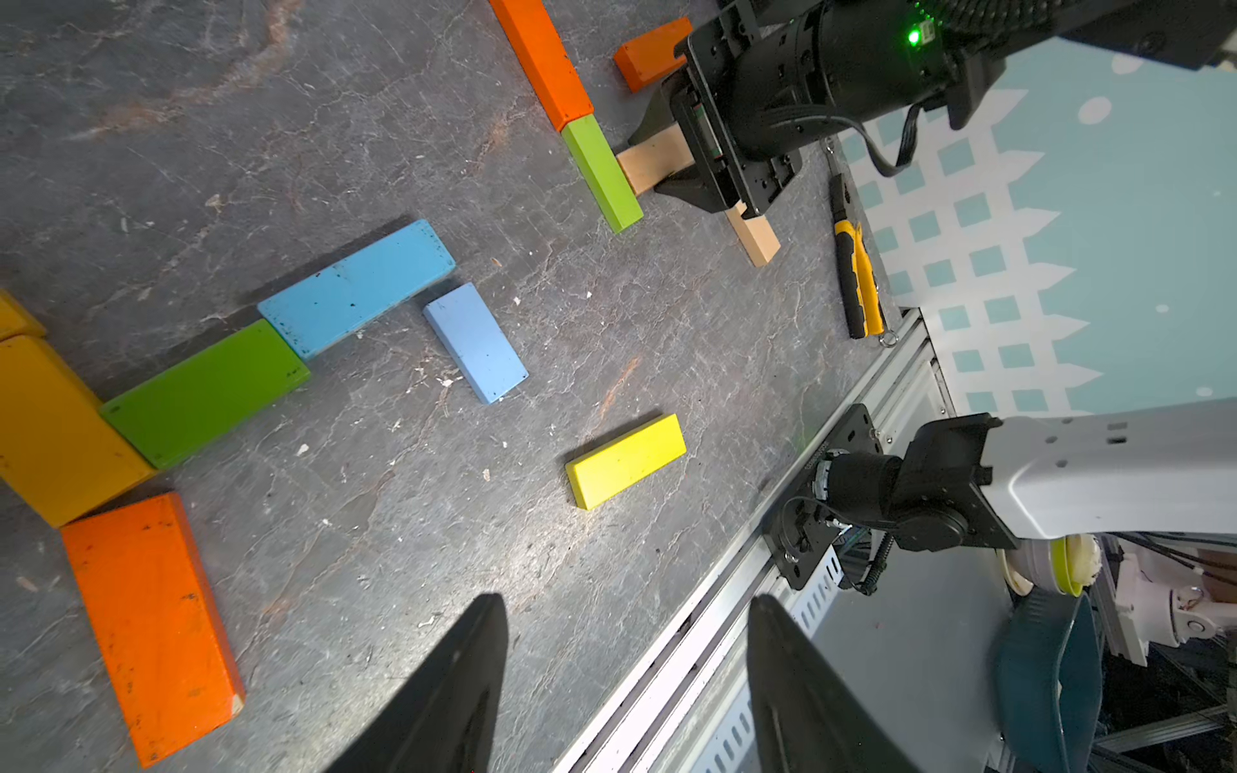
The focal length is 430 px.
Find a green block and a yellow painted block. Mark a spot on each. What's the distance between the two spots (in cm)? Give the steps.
Green block: pixel (208, 393), depth ≈ 17.8 cm
Yellow painted block: pixel (650, 446), depth ≈ 29.7 cm
Difference in the image plane ≈ 19.4 cm
Depth difference = 29.7 − 17.8 = 11.9 cm
Distance = √(difference in the image plane² + depth difference²) = √(19.4² + 11.9²) = 22.8 cm
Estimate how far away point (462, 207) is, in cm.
25.8
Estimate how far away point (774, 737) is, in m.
0.079
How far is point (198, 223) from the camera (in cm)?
19.2
